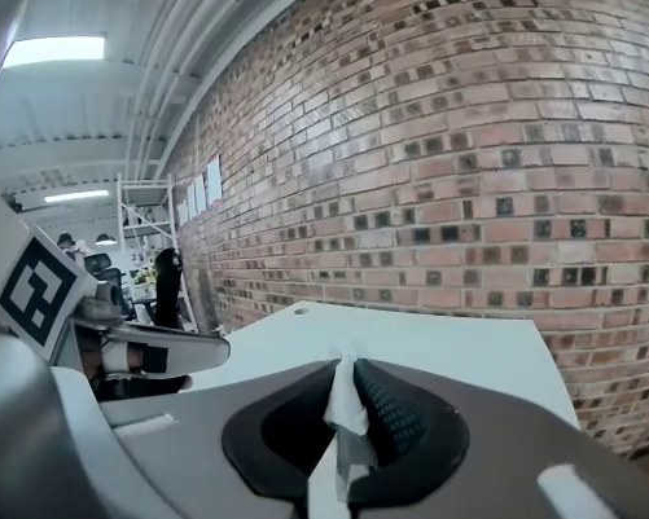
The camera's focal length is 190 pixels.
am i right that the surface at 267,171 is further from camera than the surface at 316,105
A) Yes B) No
A)
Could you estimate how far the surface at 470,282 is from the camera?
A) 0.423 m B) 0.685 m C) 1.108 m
A)
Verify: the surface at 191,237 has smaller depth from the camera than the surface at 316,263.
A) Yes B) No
B)
